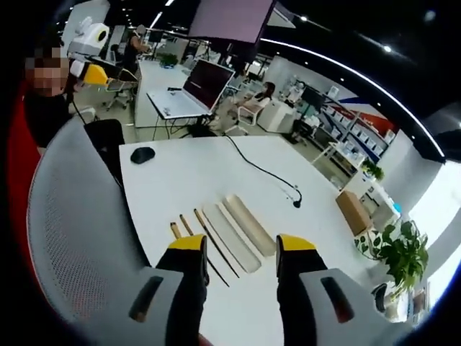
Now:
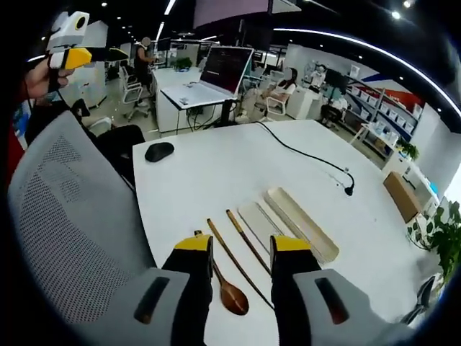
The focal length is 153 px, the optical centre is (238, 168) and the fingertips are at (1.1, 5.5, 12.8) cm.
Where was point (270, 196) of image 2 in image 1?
[227, 201]
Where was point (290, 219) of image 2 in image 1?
[242, 221]
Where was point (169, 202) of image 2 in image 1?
[151, 200]
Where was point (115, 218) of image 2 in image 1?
[106, 209]
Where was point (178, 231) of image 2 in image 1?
[158, 222]
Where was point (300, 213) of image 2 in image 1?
[250, 218]
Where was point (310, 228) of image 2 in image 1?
[257, 231]
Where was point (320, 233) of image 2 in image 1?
[265, 235]
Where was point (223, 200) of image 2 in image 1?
[192, 201]
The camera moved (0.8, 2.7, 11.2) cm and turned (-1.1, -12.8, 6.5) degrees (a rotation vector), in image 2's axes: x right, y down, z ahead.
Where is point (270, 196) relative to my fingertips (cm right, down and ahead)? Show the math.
Same point in image 1: (227, 201)
Lens distortion: small
With the camera's turn undone = (227, 201) rotated by (1.1, 12.8, -6.5) degrees = (265, 197)
Disparity in x = 265 - 270 = -5 px, too small to triangulate
Depth by eye: about 36.8 cm
Right of the camera: about 8.0 cm
Down from the camera: about 6.9 cm
From the fingertips = (right, down, depth) - fingertips = (8.0, 6.9, 36.8) - (1.1, 5.5, 12.8) = (6.9, 1.4, 24.0) cm
Would the fingertips close on that exact spot? no
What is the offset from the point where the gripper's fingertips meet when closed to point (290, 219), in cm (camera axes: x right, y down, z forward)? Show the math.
Same point in image 1: (242, 221)
Lens distortion: small
With the camera's turn undone = (242, 221) rotated by (1.1, 12.8, -6.5) degrees = (283, 217)
Disparity in x = 283 - 290 = -7 px, too small to triangulate
Depth by eye: about 32.4 cm
Right of the camera: about 12.1 cm
Down from the camera: about 11.8 cm
From the fingertips = (right, down, depth) - fingertips = (12.1, 11.8, 32.4) - (1.1, 5.5, 12.8) = (11.0, 6.3, 19.6) cm
Would the fingertips close on that exact spot? no
